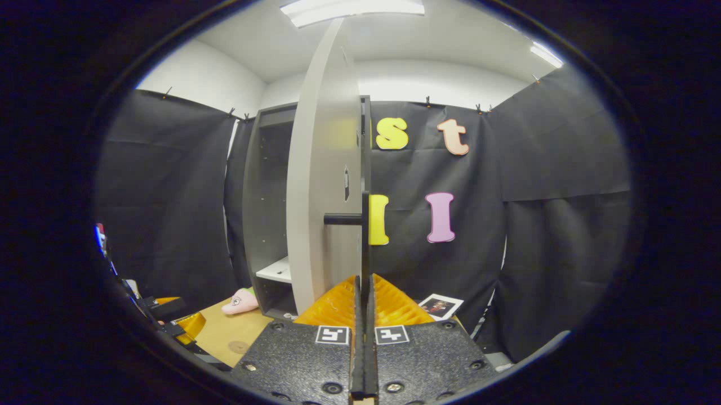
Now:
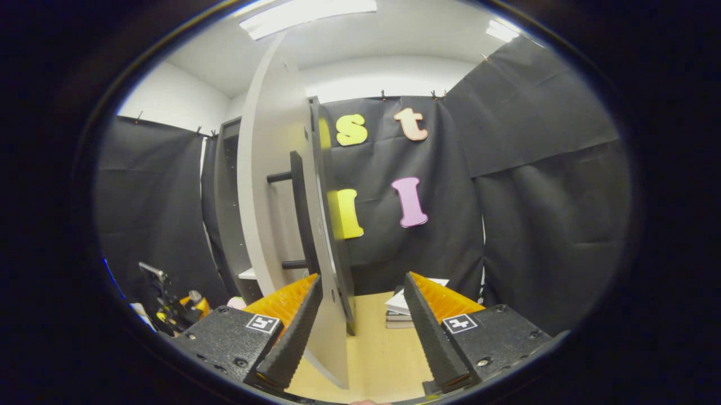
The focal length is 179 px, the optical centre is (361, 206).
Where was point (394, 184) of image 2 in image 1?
[428, 198]
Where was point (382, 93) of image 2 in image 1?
[427, 100]
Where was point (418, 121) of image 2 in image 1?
[460, 135]
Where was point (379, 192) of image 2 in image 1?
[411, 202]
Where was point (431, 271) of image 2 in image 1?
[445, 288]
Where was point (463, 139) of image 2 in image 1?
[502, 160]
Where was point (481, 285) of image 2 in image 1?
[486, 306]
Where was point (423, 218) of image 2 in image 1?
[451, 236]
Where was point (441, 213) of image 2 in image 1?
[467, 233]
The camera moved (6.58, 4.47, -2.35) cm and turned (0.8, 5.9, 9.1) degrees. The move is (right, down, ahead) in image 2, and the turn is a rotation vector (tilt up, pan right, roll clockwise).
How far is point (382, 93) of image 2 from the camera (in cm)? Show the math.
Same point in image 1: (427, 100)
Lens distortion: too large to triangulate
Depth ~ 101.8 cm
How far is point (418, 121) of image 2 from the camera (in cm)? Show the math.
Same point in image 1: (460, 135)
Lens distortion: too large to triangulate
Depth ~ 96.4 cm
